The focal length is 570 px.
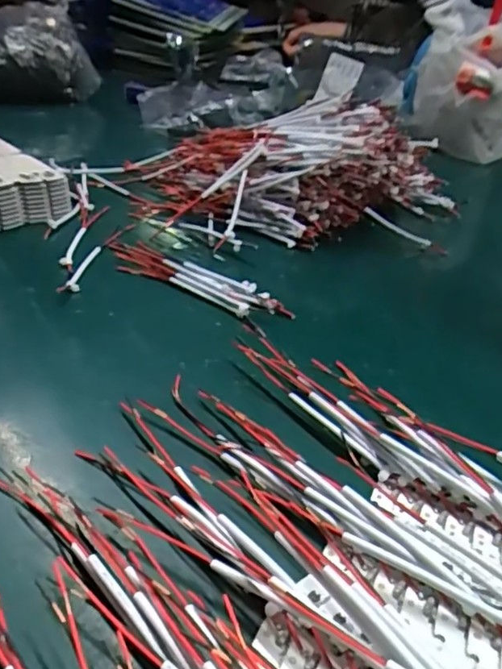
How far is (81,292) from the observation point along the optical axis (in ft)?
1.436

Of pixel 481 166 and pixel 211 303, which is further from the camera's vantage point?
pixel 481 166

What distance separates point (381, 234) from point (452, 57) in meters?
0.297

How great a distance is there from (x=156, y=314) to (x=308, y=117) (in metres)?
0.280

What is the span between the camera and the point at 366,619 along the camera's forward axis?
20.5cm

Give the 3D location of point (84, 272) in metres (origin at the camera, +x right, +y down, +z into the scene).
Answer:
(-0.134, -0.050, 0.458)

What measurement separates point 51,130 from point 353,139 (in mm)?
517

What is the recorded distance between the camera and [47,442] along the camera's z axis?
30.6 cm

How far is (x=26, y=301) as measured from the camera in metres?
0.417

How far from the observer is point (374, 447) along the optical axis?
0.303 m

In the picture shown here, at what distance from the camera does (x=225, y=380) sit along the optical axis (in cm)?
37.2

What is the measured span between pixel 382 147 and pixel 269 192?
0.113 metres

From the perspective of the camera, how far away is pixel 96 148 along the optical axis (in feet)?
3.141

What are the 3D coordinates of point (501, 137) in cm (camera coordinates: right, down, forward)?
(34.0, -26.8, 79.8)

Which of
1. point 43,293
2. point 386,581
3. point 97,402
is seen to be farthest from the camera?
point 43,293

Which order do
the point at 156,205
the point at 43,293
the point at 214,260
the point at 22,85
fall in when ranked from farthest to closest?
the point at 22,85 > the point at 156,205 > the point at 214,260 > the point at 43,293

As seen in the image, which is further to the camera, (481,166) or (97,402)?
(481,166)

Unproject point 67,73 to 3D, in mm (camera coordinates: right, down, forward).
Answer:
(-288, -408, 906)

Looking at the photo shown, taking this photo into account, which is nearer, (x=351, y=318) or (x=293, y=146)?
(x=293, y=146)

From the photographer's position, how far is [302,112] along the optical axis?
584 mm

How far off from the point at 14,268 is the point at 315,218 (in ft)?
0.889

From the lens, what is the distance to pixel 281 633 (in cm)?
22.6

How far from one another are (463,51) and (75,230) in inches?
21.66
